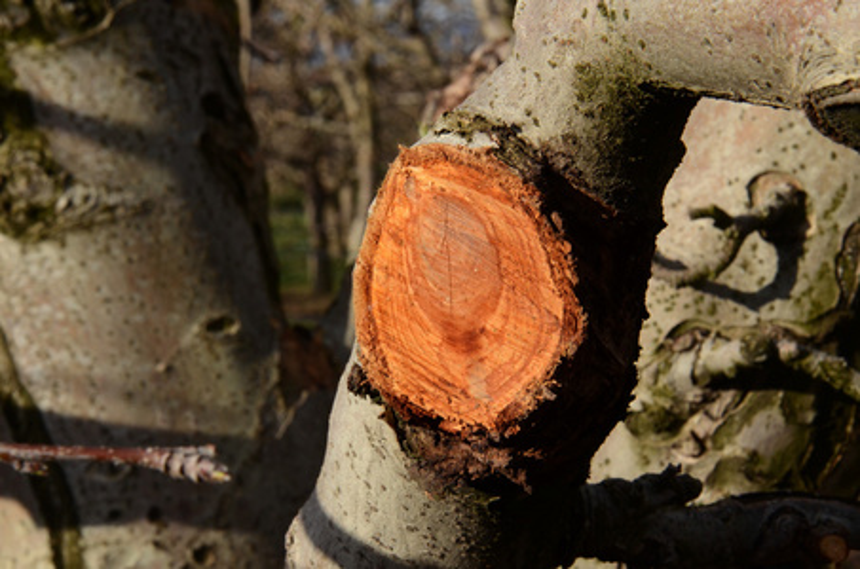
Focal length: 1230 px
Input: Which of the spot at (111, 175) or the spot at (788, 18) is the shorter distance from the camera?
Output: the spot at (788, 18)
Input: What's the straight distance from the small side branch at (758, 219) over to the spot at (788, 18) (centimeters)?
Output: 15.9 centimeters
Input: How far are the spot at (111, 175) and the spot at (631, 293) from each other (centimeters)?
Output: 23.2 centimeters
